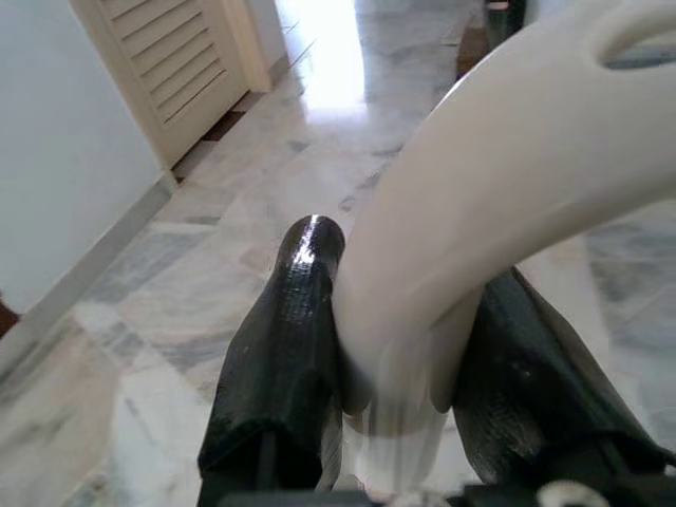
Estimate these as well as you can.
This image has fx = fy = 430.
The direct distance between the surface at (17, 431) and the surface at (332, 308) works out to 115.7 centimeters.
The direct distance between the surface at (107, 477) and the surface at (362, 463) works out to 95.3 centimeters.
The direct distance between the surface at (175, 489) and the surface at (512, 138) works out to 91.9 centimeters.
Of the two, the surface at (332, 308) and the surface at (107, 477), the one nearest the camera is the surface at (332, 308).
